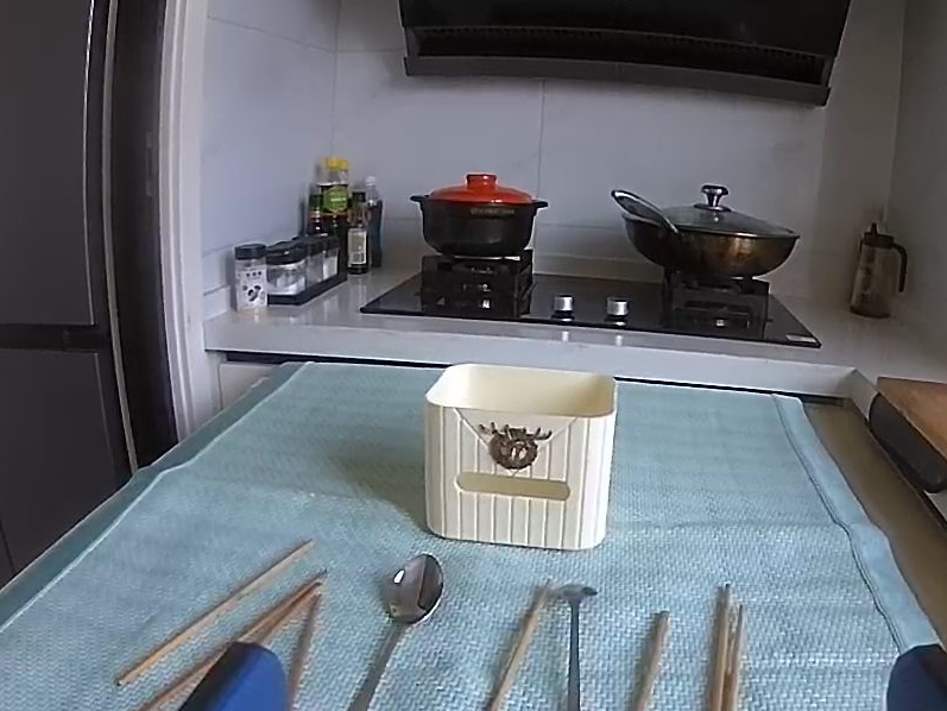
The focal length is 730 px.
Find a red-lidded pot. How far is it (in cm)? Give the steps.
Pixel: (479, 216)
Endpoints: (422, 215), (535, 215)
Size in pixels = 535 − 422 = 113 px
Real size ≈ 20.6 cm
Distance = focal length × real size / size in pixels = 730 × 20.6 / 113 = 133.1 cm
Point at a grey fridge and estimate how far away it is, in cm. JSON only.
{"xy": [17, 436], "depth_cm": 112.4}
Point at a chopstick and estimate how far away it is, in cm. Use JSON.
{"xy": [657, 635], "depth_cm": 52.8}
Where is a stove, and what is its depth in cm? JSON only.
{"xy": [453, 287], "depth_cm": 128.7}
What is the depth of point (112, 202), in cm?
94.8
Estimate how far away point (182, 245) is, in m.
0.985
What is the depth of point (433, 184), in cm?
155.1
